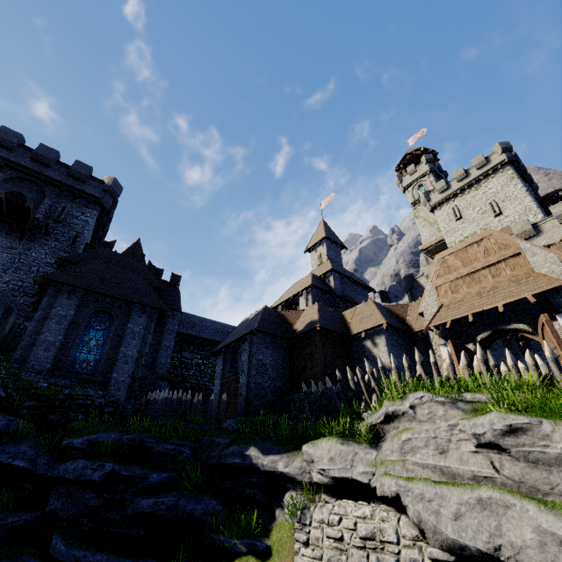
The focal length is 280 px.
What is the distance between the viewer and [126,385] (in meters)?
15.9

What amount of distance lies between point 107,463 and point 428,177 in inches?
2133

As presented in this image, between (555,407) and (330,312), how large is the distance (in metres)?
16.8

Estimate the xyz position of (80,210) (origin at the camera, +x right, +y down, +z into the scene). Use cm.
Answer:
(-1742, -614, 2439)

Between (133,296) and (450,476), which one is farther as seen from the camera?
(133,296)

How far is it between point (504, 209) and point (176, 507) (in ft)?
138

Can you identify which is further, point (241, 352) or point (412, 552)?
point (241, 352)

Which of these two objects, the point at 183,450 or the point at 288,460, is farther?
the point at 183,450

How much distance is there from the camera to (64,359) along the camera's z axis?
14.9 metres

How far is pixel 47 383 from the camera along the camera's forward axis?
45.1 ft

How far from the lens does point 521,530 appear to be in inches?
189

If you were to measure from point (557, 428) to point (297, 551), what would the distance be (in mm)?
7406

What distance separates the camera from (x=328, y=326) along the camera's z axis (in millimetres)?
19359

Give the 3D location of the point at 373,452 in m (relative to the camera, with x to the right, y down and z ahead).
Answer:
(2.63, 4.88, 7.99)

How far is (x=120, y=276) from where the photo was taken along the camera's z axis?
19.5 metres

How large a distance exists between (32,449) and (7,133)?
24777 millimetres

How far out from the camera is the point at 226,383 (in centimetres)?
2062

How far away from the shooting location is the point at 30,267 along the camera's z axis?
20.5 metres

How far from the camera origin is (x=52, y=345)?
14664 mm

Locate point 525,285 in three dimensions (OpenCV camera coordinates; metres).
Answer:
(11.08, 0.22, 12.73)

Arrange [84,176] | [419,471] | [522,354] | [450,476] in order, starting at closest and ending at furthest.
[450,476] → [419,471] → [522,354] → [84,176]

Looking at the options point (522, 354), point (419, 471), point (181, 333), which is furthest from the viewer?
point (181, 333)

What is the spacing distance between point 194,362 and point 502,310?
28.6 metres
